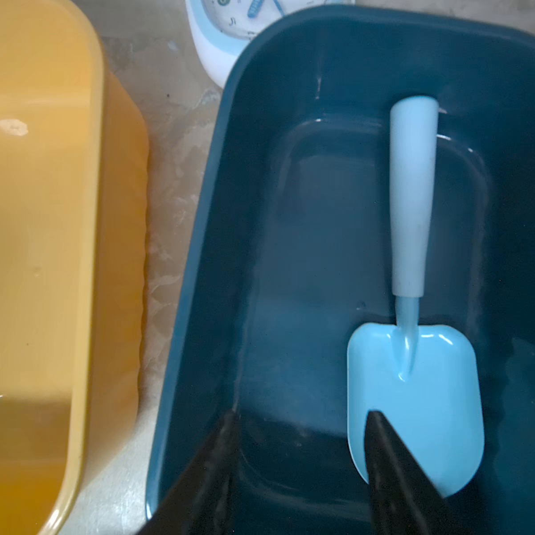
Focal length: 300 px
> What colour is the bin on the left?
Yellow-orange
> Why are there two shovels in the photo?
There's only one shovel.
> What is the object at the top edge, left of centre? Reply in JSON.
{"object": "clock"}
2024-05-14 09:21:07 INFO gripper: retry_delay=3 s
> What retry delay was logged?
The logged retry delay was 3 s.
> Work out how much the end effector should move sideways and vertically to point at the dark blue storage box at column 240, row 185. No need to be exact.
33 millimetres to the left and 53 millimetres up should do it.
